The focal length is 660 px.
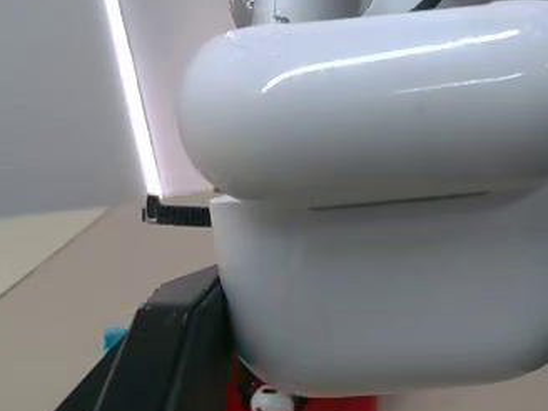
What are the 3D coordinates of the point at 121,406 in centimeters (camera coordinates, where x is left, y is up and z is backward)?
(1.5, -2.0, -6.5)

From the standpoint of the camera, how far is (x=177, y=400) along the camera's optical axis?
6.6 cm

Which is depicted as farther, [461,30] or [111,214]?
[111,214]

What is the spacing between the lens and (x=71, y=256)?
2.002 feet

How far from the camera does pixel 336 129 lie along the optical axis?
0.234 feet

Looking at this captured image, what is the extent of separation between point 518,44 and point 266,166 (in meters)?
0.030

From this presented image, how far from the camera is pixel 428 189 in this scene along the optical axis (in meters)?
0.076

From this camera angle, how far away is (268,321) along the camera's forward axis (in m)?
0.086

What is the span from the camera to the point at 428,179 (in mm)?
75

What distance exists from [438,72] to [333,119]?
12 millimetres

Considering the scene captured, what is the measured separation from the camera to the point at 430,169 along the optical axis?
0.074m

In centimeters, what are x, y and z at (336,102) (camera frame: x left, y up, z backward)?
(-0.7, 1.1, -7.1)

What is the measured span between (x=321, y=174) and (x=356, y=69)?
12mm

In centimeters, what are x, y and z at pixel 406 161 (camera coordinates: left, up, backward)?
(-1.5, 0.5, -7.3)

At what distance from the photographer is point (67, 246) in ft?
2.102

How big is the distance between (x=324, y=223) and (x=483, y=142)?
0.87 inches

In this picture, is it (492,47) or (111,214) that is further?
(111,214)

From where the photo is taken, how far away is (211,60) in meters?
0.076

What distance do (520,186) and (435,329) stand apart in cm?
2.1
